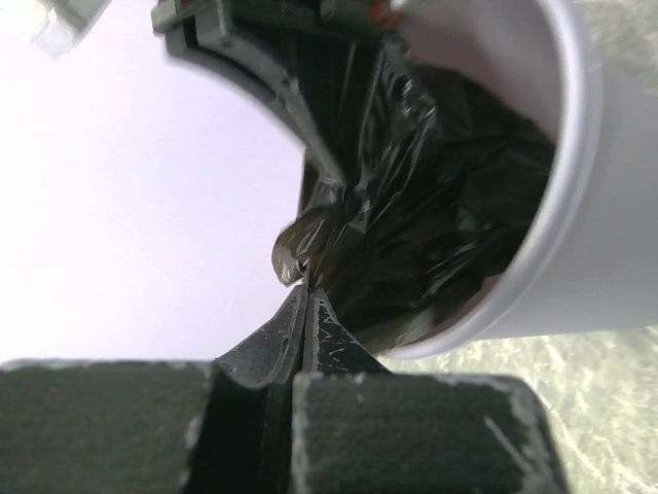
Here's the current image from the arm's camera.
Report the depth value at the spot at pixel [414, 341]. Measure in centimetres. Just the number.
23.0

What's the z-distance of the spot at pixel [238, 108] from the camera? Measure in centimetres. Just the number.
59.2

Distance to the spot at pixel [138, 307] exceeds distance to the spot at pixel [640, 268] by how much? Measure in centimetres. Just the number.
33.2

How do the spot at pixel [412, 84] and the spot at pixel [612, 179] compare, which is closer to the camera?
spot at pixel [612, 179]

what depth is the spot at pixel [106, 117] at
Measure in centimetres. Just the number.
51.4

